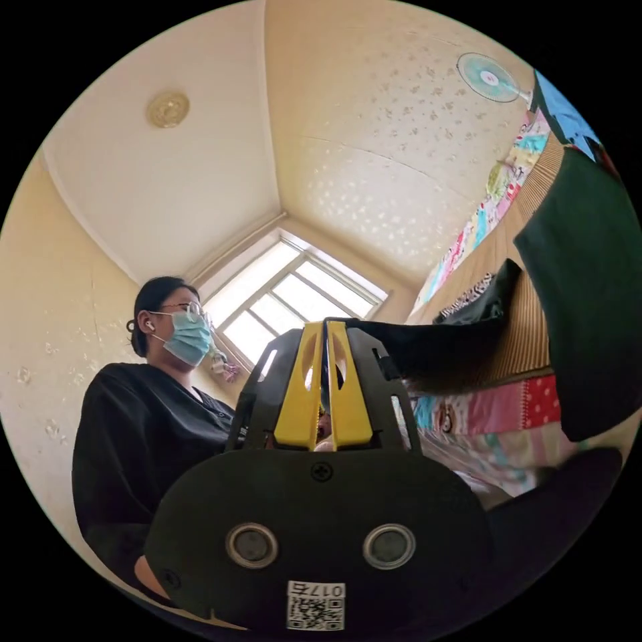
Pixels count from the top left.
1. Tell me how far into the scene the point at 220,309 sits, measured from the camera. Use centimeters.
The point at 220,309 sits about 301 cm away.
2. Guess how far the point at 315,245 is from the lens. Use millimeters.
The point at 315,245 sits about 3173 mm away.
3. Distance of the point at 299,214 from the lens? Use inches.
It's about 121 in away.
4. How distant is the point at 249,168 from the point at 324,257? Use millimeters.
About 1975 mm, straight-line.
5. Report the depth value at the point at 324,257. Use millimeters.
3257 mm.
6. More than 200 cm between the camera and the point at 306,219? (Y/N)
Y.
